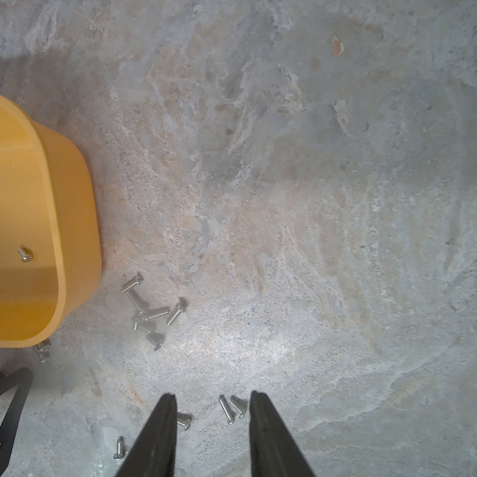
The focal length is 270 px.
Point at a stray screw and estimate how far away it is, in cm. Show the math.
Pixel: (223, 401)
Endpoints: (221, 395), (232, 422)
Span in the image = √((232 - 221)² + (422 - 395)²) = 29 px
Physical span ≈ 2.6 cm
Depth = focal length · physical span / span in the image = 270 · 2.6 / 29 = 24.2 cm
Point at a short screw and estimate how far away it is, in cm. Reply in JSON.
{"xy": [135, 280], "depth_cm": 24.1}
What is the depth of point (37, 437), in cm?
30.3
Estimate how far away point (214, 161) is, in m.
0.214
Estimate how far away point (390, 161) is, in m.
0.189
